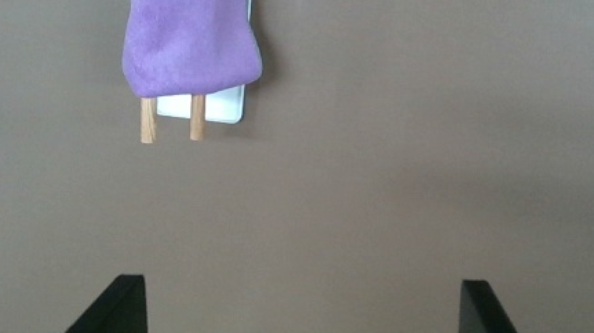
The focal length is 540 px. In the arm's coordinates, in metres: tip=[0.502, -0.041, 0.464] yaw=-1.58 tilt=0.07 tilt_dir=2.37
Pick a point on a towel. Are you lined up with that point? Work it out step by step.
Towel: pixel (192, 30)
Where the gripper would land: (348, 105)
Gap right in the picture ≈ -0.143 m
Gap up in the picture ≈ 0.090 m
Picture right, in the arm's axes = (cos(yaw), sin(yaw)) = (cos(-1.58), sin(-1.58)) = (-0.009, -1.000)
Picture up, in the arm's axes = (-sin(yaw), cos(yaw)) = (1.000, -0.009)
Move = gap right * picture right + gap up * picture up = -0.143 * (-0.009, -1.000) + 0.090 * (1.000, -0.009) = (0.091, 0.142) m
Target = tip + move = (0.502, -0.041) + (0.091, 0.142) = (0.593, 0.101) m
Length of the move = sqrt(0.091^2 + 0.142^2) = 0.169 m
Lined up (within 0.02 m)? 0.169 >= 0.02, so no
